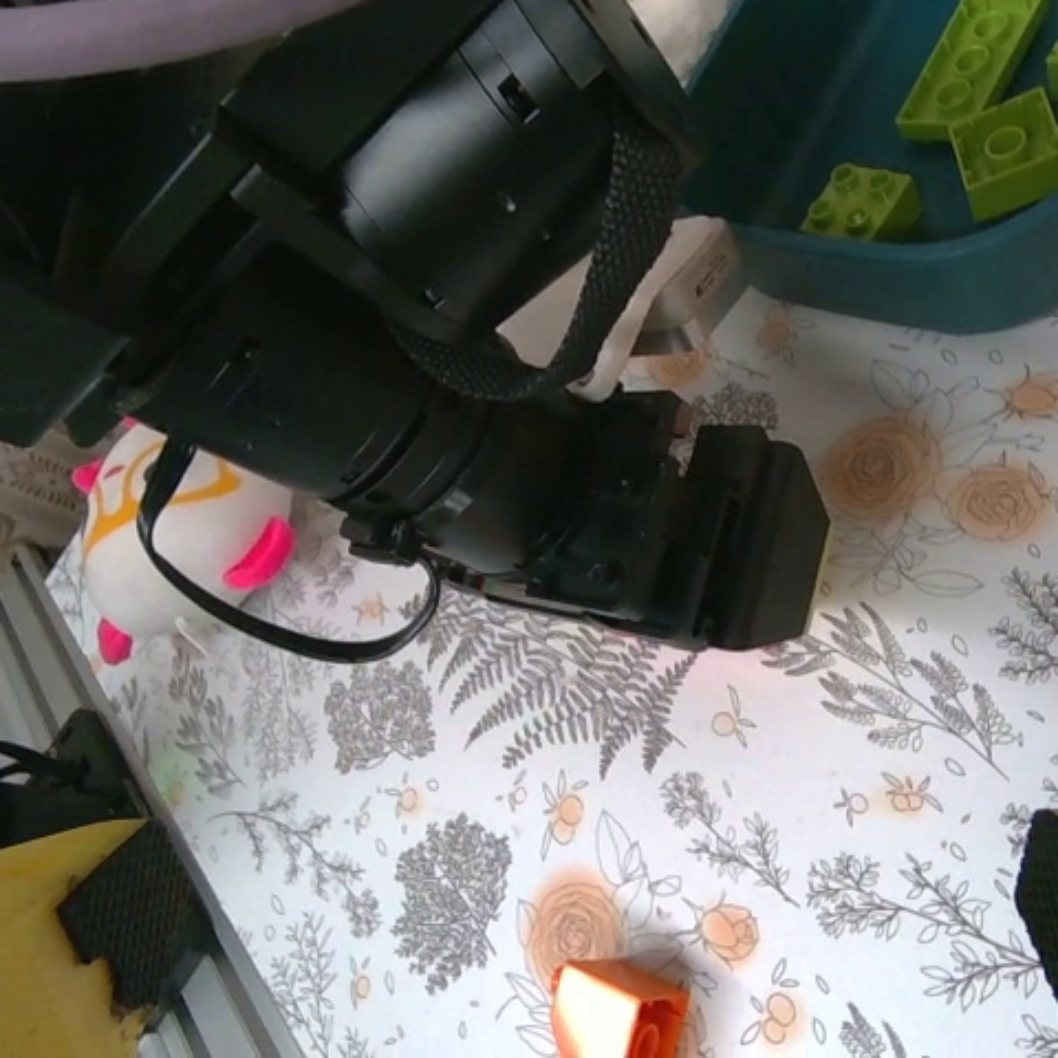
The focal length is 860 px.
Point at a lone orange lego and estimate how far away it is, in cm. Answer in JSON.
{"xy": [620, 1012], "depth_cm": 24.6}
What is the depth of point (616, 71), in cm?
12.6
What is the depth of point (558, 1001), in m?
0.257
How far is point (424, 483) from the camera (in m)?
0.194
